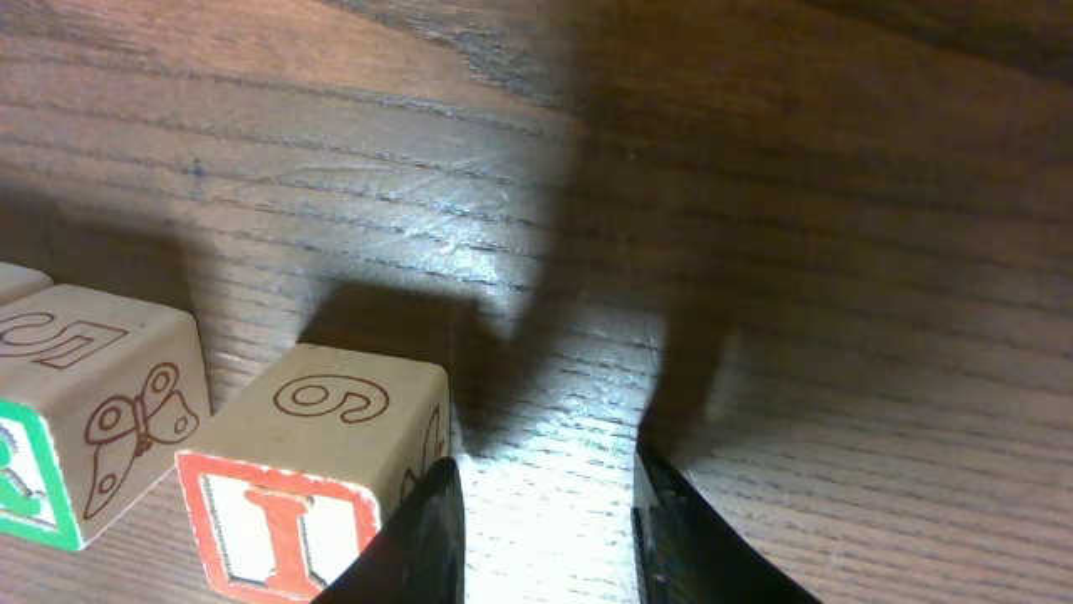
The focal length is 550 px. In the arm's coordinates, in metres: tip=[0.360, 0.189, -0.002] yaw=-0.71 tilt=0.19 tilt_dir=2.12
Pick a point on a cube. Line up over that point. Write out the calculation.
Cube: at (103, 366)
Spot straight below the gripper: (537, 470)
Offset right in the image ≈ -0.066 m
Offset up in the image ≈ 0.026 m
Image right, in the arm's axes = (cos(yaw), sin(yaw)) = (cos(-0.71), sin(-0.71)) = (0.758, -0.652)
Image up, in the arm's axes = (-sin(yaw), cos(yaw)) = (0.652, 0.758)
Move = offset right · image right + offset up · image up = -0.066 · (0.758, -0.652) + 0.026 · (0.652, 0.758) = (-0.033, 0.063) m
Goal = tip + move = (0.360, 0.189) + (-0.033, 0.063) = (0.327, 0.252) m
Length of the move = √((-0.033)² + 0.063²) = 0.071 m
Lined up to begin with (within 0.02 m)? 0.071 ≥ 0.02, so no
